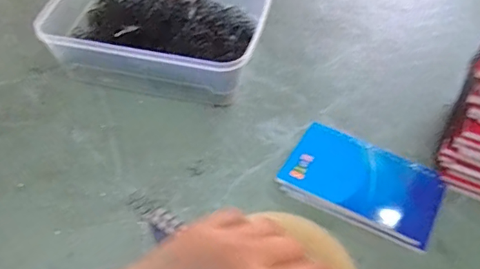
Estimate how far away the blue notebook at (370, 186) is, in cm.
45.5
